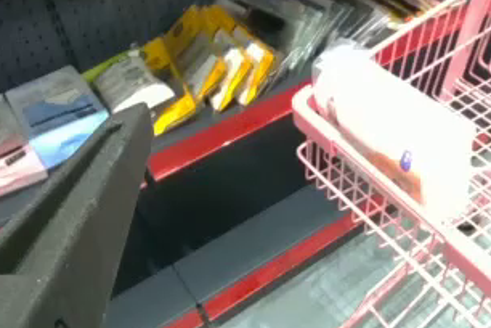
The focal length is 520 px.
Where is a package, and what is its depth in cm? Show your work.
Position in the image: (60, 113)
Opposite edges: (26, 132), (89, 90)
Span in the image = sqrt((89 - 26)**2 + (132 - 90)**2) = 76 px
Physical span ~ 11.6 cm
Depth = focal length * physical span / span in the image = 520 * 11.6 / 76 = 79.4 cm
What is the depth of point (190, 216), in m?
1.097
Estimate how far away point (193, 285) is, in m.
1.089
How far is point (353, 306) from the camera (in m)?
1.161
